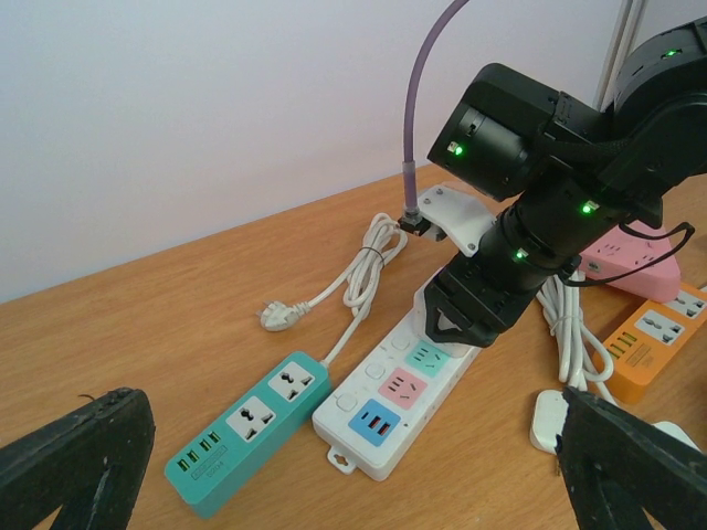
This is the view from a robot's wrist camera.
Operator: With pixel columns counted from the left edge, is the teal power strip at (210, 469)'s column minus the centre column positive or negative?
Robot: negative
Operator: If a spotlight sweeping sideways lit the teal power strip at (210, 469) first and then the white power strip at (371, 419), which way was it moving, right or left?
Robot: right
